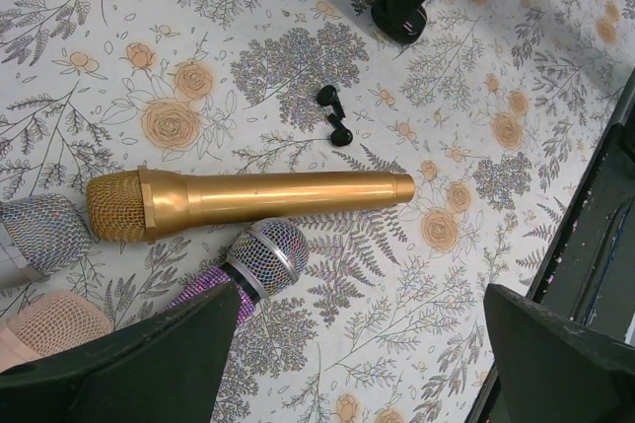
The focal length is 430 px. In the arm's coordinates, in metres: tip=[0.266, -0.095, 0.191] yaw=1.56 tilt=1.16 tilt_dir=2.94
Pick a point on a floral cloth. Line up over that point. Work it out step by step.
Floral cloth: pixel (105, 86)
Where the gripper would land: (265, 321)
Gap right in the picture ≈ -0.123 m
Gap up in the picture ≈ 0.159 m
Picture right, in the arm's axes = (cos(yaw), sin(yaw)) = (cos(1.56), sin(1.56)) = (0.011, 1.000)
Picture up, in the arm's axes = (-sin(yaw), cos(yaw)) = (-1.000, 0.011)
Move = gap right × picture right + gap up × picture up = -0.123 × (0.011, 1.000) + 0.159 × (-1.000, 0.011) = (-0.160, -0.121) m
Target = tip + move = (0.266, -0.095) + (-0.160, -0.121) = (0.106, -0.216) m
Length of the move = √((-0.160)² + (-0.121)²) = 0.201 m
Lined up to begin with (within 0.02 m)? 0.201 ≥ 0.02, so no
